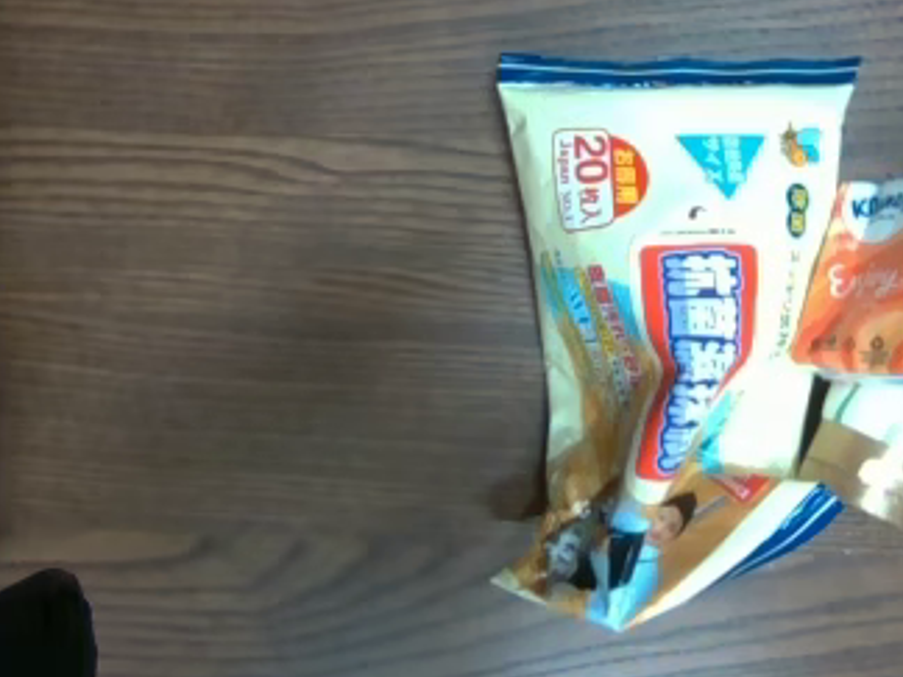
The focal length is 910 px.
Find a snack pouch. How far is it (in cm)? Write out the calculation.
Position in the image: (673, 149)
Opposite edges: (673, 606), (678, 63)
Apparent size = √((678 - 673)² + (606 - 63)²) = 543 px
Real size ≈ 19.8 cm
Distance = focal length · real size / apparent size = 910 · 19.8 / 543 = 33.2 cm
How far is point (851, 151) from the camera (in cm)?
36.4
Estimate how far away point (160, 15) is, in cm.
35.5
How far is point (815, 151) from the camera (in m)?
0.335
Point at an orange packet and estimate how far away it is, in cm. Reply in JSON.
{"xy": [876, 330], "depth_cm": 32.9}
